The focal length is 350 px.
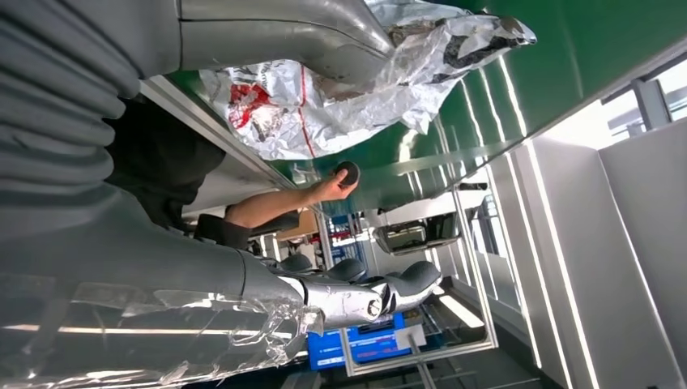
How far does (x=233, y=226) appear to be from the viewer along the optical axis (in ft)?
3.464

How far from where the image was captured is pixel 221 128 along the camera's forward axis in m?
0.571
